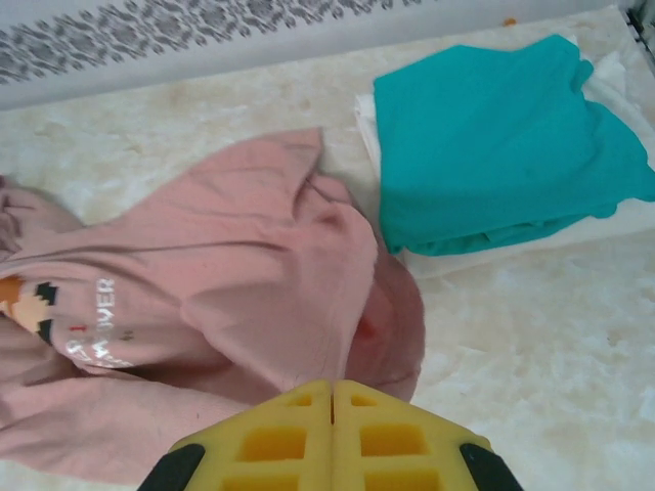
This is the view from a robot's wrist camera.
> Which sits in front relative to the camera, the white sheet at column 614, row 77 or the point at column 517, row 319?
point at column 517, row 319
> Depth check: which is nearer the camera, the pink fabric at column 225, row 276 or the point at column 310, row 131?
pink fabric at column 225, row 276
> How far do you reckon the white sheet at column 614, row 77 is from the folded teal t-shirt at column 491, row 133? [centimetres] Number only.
16.0
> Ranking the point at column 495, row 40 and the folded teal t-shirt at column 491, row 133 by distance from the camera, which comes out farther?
point at column 495, row 40
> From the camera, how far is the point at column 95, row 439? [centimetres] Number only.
30.6
